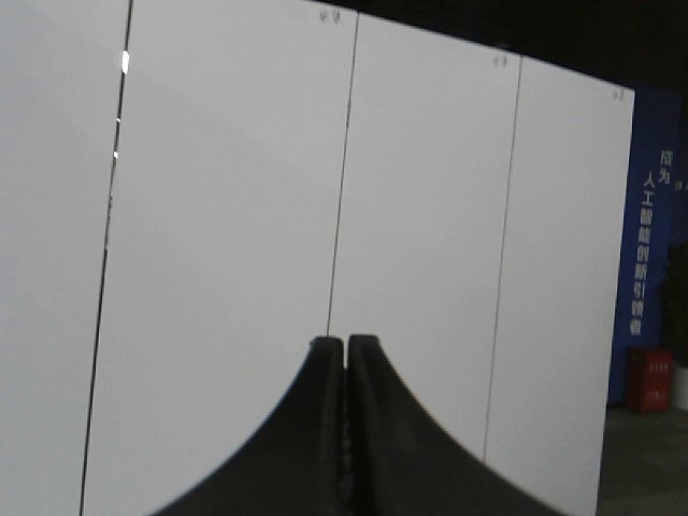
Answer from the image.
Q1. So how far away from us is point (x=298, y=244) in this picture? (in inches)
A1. about 39.8 in

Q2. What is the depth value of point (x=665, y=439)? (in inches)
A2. about 149.7 in

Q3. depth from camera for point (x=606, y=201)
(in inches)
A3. about 51.8 in

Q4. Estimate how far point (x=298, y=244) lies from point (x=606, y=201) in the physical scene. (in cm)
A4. about 80.2 cm

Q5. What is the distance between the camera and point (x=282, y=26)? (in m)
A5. about 0.987 m

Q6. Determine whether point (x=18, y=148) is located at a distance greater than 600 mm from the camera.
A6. yes

